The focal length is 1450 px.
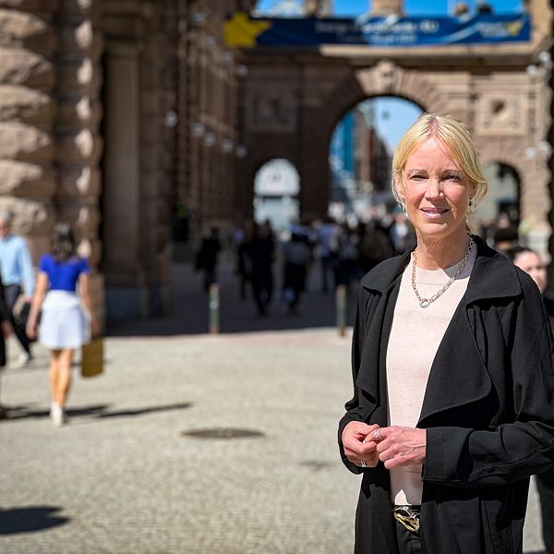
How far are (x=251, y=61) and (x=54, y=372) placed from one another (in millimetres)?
50189

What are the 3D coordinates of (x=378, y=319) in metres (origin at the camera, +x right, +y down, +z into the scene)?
(0.25, 0.11, 3.65)

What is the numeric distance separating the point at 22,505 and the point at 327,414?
14.0 feet

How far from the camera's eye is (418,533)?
3586 millimetres

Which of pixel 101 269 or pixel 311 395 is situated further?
pixel 101 269

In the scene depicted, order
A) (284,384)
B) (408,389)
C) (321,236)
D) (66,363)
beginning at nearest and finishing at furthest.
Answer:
1. (408,389)
2. (66,363)
3. (284,384)
4. (321,236)

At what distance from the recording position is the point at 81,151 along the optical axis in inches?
692

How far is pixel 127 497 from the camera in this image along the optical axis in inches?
336

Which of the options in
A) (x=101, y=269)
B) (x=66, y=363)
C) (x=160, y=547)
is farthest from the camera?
(x=101, y=269)

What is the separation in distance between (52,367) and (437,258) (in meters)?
8.43

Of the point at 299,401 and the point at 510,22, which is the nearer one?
the point at 299,401

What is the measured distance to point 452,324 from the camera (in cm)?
350

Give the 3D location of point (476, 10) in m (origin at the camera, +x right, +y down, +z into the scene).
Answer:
(9.88, -13.17, 71.94)

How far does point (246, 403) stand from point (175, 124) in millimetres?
33230

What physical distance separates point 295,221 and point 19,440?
57058 millimetres

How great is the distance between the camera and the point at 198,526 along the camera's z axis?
778cm

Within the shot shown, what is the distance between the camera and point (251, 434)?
1094 centimetres

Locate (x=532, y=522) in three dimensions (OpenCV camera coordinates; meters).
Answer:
(1.41, 1.36, 8.05)

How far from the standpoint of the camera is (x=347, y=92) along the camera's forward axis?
60.3m

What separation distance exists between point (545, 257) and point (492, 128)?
1402 cm

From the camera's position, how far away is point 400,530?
3617mm

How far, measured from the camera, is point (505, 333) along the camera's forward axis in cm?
346

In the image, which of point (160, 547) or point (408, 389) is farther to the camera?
point (160, 547)
